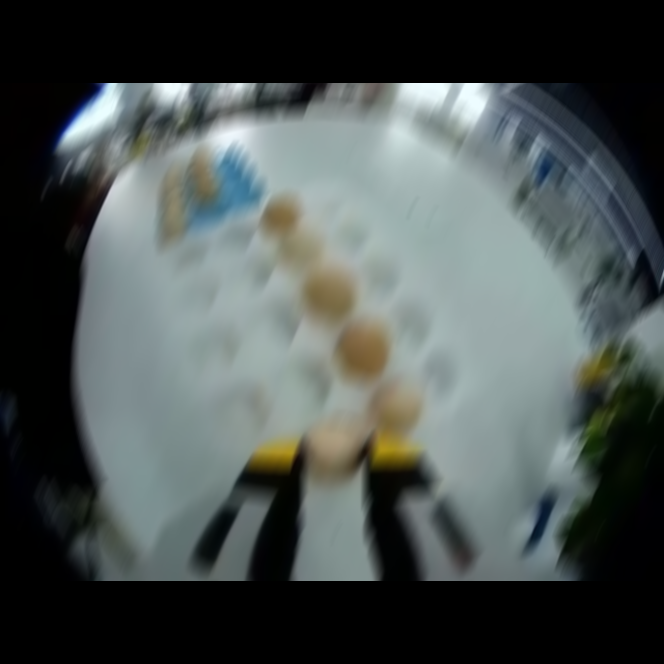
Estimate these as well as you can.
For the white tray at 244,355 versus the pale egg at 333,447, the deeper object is the white tray.
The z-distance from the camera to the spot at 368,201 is 27 centimetres.
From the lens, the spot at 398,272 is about 22 centimetres away.
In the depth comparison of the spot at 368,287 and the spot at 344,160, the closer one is the spot at 368,287.
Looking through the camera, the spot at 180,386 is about 16 centimetres away.
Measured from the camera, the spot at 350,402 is 15 centimetres away.
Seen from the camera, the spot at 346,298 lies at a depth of 16 centimetres.
